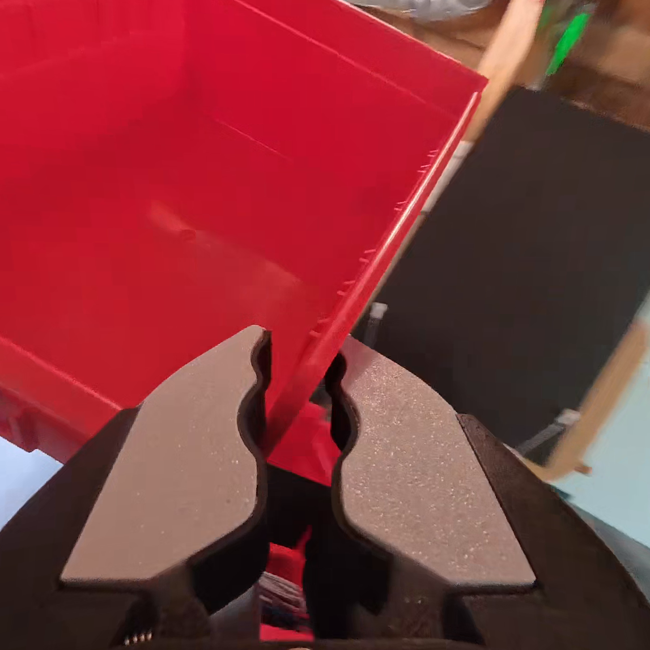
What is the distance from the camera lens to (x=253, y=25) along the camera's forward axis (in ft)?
1.027

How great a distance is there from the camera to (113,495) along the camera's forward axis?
7.1 centimetres

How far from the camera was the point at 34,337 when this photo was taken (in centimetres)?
19.1

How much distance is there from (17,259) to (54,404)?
0.135m

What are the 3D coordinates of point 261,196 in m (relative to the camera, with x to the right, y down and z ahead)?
(-0.044, -0.083, 0.312)

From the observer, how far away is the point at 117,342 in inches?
7.99

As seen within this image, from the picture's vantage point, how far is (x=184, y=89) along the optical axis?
34.6cm

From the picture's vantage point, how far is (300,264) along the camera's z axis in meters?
0.282

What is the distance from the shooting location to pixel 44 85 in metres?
0.243

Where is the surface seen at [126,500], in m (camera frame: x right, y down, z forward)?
(-0.033, 0.029, 0.070)

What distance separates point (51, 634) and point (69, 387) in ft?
0.259

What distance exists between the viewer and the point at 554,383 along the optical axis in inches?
21.84

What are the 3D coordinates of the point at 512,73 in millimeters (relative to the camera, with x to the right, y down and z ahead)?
(1016, -1359, 2718)

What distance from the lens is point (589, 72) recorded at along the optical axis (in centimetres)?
439.7

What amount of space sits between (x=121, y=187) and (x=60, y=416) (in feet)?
0.639

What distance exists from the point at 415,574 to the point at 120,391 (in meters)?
0.160
